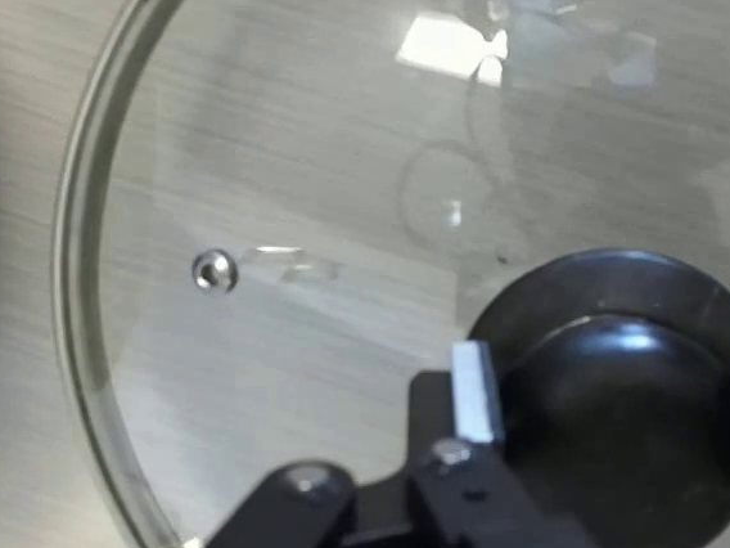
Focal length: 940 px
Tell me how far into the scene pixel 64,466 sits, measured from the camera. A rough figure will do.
Depth: 31 cm.
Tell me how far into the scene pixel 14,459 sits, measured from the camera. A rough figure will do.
Depth: 32 cm.
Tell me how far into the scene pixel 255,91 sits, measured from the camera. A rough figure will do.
Depth: 24 cm.
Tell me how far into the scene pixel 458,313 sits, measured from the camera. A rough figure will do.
Depth: 25 cm.
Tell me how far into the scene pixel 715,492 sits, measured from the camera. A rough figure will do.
Depth: 15 cm.
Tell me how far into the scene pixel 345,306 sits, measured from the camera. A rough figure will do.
Depth: 26 cm.
